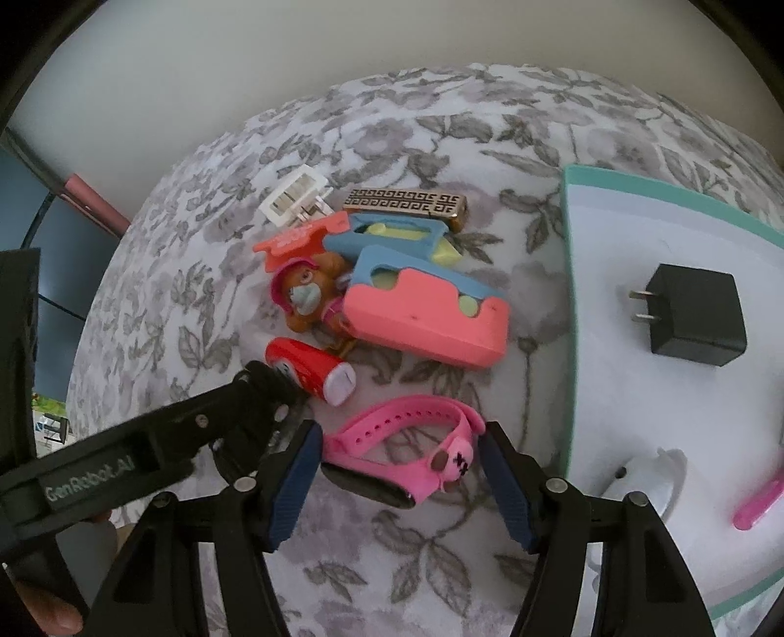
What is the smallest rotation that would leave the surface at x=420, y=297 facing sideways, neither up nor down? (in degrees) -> approximately 58°
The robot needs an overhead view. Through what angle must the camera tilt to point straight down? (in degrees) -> approximately 30°
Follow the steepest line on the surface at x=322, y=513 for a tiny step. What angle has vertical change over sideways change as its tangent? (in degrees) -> approximately 0°
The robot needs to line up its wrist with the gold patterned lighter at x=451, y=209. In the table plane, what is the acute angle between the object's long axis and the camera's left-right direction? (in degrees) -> approximately 25°
